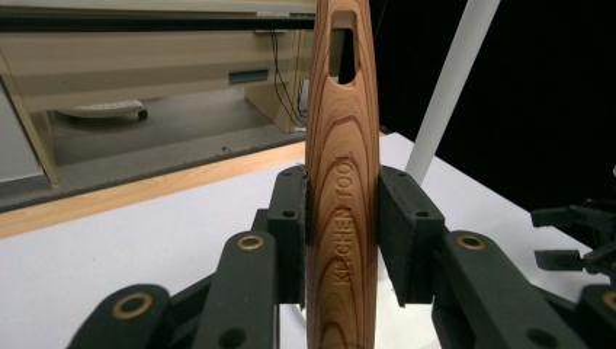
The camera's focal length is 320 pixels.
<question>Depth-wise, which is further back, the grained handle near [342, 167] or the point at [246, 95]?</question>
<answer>Farther: the point at [246, 95]</answer>
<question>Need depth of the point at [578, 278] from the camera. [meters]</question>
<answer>Somewhere near 0.421 m.</answer>
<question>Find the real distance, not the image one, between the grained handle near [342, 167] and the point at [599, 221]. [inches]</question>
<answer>My estimate is 16.9 in.</answer>
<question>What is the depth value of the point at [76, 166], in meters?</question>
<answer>Roughly 1.425 m from the viewpoint.</answer>
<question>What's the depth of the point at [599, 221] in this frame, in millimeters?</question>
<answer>The camera is 364 mm from the point at [599, 221].</answer>
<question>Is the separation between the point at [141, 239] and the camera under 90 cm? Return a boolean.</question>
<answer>true</answer>
